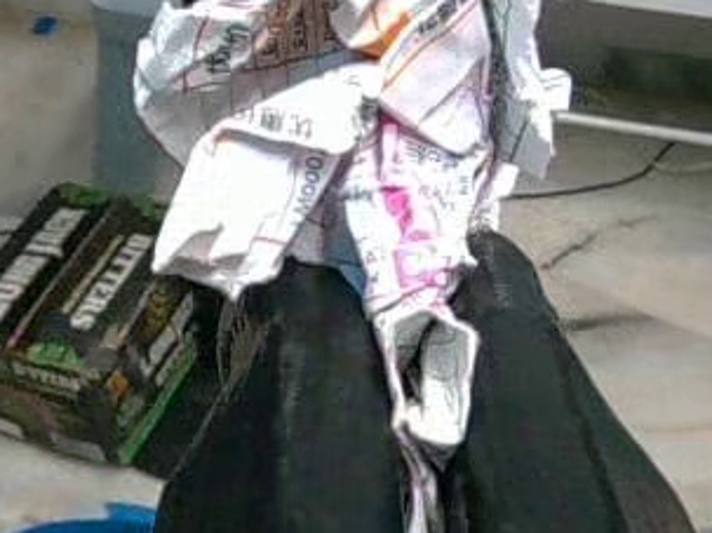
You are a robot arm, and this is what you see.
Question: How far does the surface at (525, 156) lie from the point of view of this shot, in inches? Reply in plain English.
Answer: About 3.7 inches from the camera.

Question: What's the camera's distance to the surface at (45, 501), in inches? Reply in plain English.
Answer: It's roughly 35.6 inches from the lens.

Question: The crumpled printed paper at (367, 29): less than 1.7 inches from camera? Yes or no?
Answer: No.

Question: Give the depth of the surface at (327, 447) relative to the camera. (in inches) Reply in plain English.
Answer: Around 2.5 inches.

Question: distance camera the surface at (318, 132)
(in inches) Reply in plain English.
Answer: Maybe 3.1 inches.

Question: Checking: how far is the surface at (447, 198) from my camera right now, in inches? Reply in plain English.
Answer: Roughly 3.3 inches.

